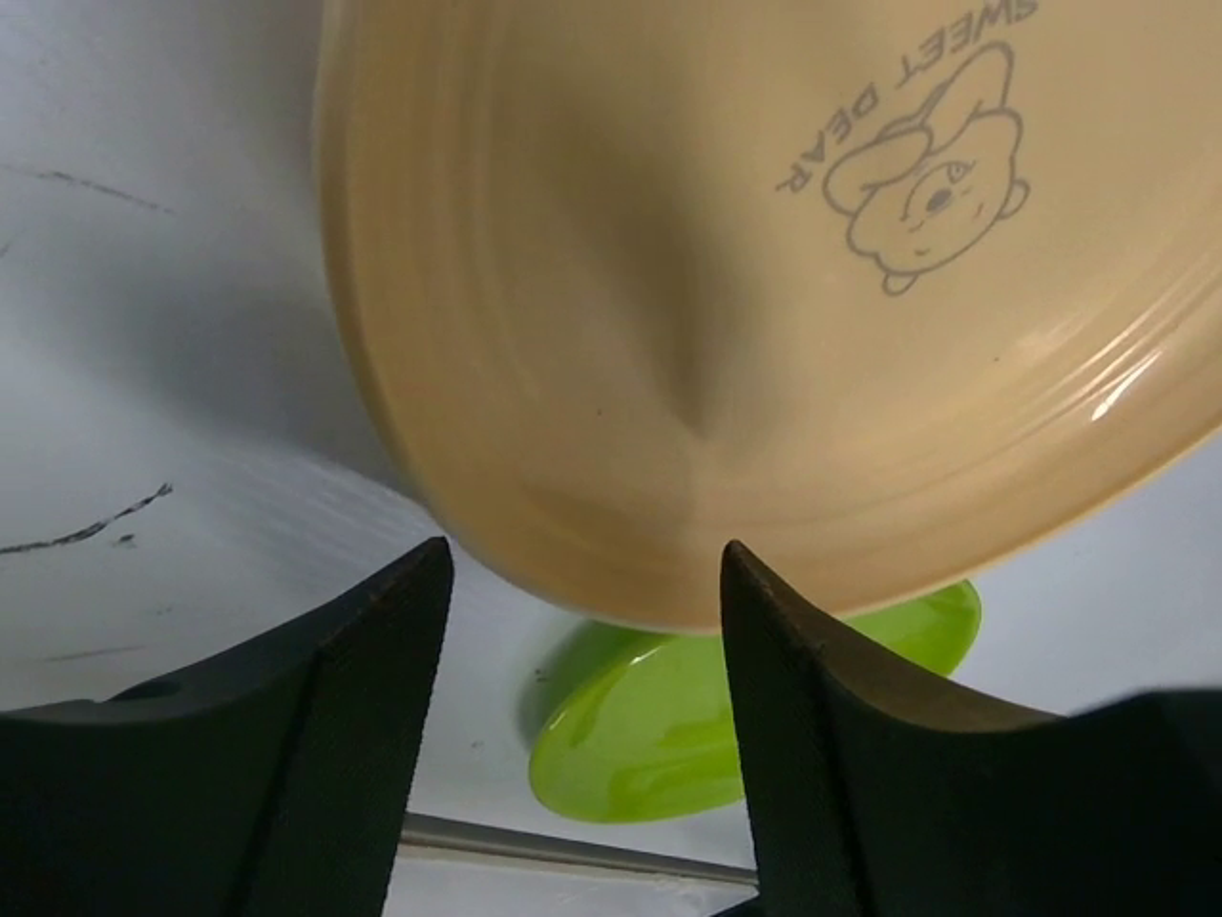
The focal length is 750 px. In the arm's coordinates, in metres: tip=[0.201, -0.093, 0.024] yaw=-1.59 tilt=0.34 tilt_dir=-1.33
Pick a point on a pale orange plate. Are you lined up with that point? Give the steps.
Pale orange plate: at (829, 285)
Where the gripper would land: (580, 549)
Error right in the image ≈ 0.053 m
Error up in the image ≈ 0.043 m
Image right, in the arm's axes = (cos(yaw), sin(yaw)) = (cos(-1.59), sin(-1.59)) = (-0.019, -1.000)
Image up, in the arm's axes = (-sin(yaw), cos(yaw)) = (1.000, -0.019)
Move = error right × image right + error up × image up = 0.053 × (-0.019, -1.000) + 0.043 × (1.000, -0.019) = (0.042, -0.054) m
New position = tip + move = (0.201, -0.093) + (0.042, -0.054) = (0.243, -0.147) m
Distance to move = √(0.042² + (-0.054)²) = 0.068 m
Lined up (within 0.02 m)? 0.068 ≥ 0.02, so no
